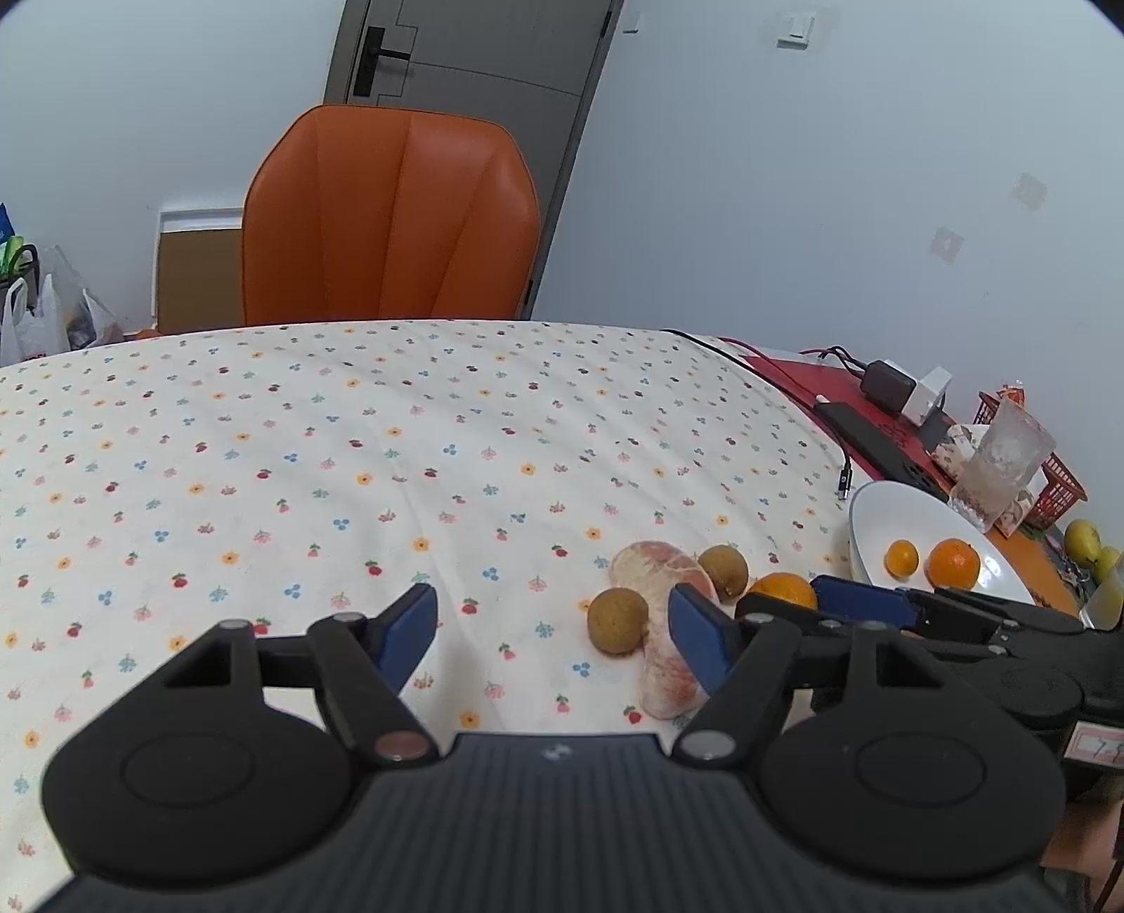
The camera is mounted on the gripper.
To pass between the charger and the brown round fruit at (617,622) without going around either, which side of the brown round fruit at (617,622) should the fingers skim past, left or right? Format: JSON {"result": "right"}
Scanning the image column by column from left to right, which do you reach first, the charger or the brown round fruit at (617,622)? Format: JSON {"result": "the brown round fruit"}
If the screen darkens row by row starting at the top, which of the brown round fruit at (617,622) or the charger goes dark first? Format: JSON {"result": "the charger"}
